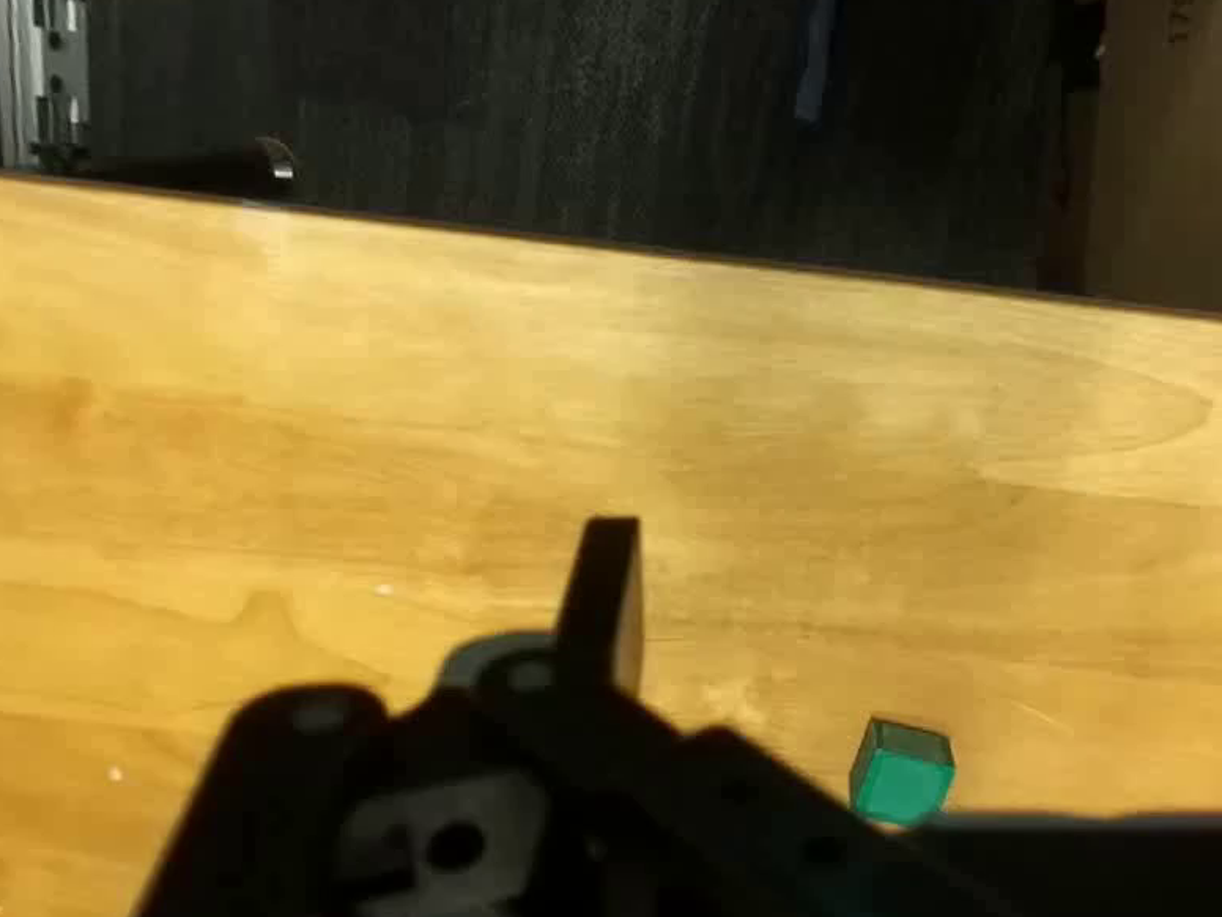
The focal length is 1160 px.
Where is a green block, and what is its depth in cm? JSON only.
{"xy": [903, 783], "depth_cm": 47.3}
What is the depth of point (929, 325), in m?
0.436
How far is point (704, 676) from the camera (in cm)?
48.7
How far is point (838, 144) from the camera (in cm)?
115.1
